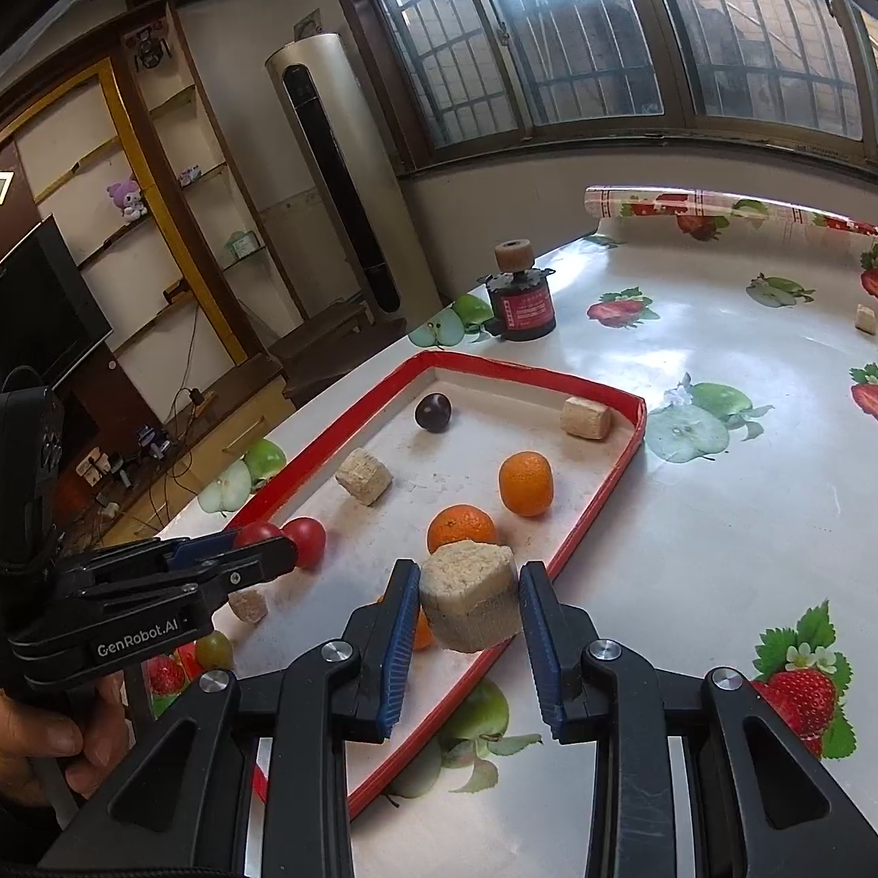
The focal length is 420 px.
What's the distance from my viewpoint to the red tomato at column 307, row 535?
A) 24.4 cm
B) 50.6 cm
A)
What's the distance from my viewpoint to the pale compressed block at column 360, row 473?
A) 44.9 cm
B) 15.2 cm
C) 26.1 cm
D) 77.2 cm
C)
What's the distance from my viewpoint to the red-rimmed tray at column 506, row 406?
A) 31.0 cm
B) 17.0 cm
A)
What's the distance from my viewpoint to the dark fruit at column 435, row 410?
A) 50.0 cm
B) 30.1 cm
B)
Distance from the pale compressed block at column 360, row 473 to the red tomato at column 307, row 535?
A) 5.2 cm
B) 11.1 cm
A)
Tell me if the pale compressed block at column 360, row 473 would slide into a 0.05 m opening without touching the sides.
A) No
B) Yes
B)
